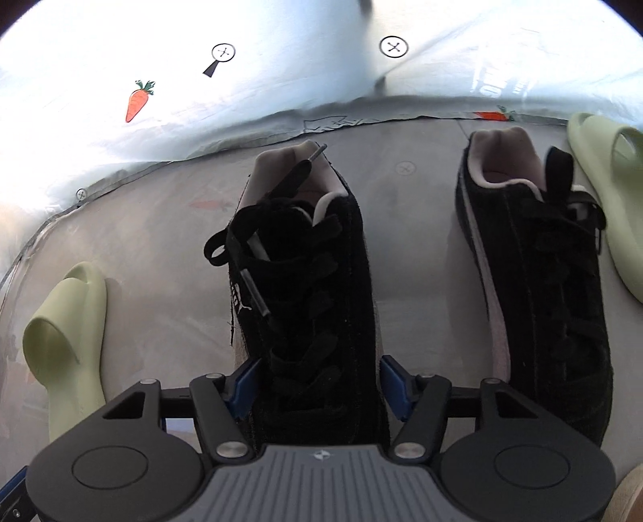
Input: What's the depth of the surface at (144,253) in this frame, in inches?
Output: 11.9 inches
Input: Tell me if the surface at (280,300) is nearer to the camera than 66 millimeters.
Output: No
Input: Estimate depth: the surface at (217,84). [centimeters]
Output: 29.2 centimeters
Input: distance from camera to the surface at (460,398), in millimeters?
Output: 81 millimeters
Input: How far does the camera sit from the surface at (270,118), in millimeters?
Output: 340 millimeters
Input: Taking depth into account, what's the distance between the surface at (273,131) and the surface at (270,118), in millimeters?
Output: 23 millimeters
